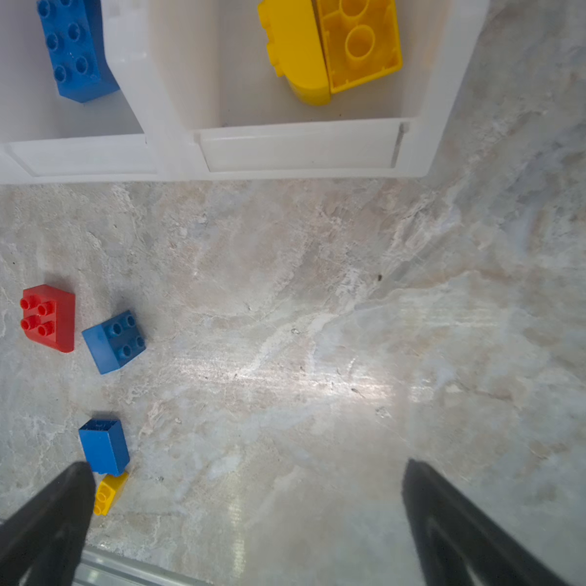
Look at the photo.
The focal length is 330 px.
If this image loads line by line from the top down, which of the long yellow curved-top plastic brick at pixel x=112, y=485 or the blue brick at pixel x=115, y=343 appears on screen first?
the blue brick
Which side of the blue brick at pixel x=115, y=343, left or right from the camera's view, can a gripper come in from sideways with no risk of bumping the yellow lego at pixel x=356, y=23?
left
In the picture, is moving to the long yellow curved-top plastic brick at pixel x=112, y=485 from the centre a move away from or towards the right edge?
away from
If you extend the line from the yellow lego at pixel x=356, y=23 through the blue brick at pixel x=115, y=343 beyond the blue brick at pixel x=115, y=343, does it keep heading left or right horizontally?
left
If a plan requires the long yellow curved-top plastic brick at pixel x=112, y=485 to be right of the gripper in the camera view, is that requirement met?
no
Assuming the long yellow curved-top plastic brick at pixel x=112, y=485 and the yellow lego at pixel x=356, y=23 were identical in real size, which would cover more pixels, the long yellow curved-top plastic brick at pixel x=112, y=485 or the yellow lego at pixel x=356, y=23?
the yellow lego
